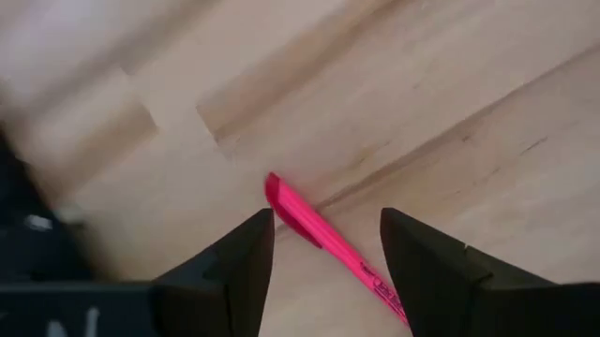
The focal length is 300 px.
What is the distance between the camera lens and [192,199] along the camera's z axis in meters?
0.198

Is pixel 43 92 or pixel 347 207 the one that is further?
pixel 43 92

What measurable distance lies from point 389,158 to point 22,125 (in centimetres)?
25.2

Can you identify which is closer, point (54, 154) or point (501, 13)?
point (501, 13)

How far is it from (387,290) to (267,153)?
0.111 metres

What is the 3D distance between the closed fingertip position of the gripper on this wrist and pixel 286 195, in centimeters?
7.6

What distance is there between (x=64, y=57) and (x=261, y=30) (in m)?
0.138

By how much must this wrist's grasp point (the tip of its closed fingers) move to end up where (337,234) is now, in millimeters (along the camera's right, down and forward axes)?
(11, 19, 76)

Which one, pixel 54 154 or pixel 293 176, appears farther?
pixel 54 154

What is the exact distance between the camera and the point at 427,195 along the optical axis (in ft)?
0.577

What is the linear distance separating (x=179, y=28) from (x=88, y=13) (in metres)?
0.066

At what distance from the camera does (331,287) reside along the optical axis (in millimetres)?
190

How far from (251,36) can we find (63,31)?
13.2 centimetres

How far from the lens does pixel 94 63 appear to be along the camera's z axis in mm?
200

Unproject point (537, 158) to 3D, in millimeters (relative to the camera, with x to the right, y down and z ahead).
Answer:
(129, -7, 165)

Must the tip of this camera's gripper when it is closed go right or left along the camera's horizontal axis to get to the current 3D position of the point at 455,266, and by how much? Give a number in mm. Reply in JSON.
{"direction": "right", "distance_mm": 23}

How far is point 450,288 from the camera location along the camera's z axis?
6.6 cm

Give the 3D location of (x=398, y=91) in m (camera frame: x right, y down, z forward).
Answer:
(0.055, -0.046, 0.173)

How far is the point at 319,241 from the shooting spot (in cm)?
18.3

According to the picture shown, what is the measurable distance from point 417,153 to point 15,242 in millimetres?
256

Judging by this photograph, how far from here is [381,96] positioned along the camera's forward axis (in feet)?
0.573

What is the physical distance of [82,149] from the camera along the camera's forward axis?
20.8 cm

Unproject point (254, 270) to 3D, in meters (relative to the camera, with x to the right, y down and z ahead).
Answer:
(-0.012, 0.025, 0.078)

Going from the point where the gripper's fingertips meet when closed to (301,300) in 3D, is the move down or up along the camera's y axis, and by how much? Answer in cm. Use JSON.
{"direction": "down", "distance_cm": 6.3}

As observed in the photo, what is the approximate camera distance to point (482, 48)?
0.538ft
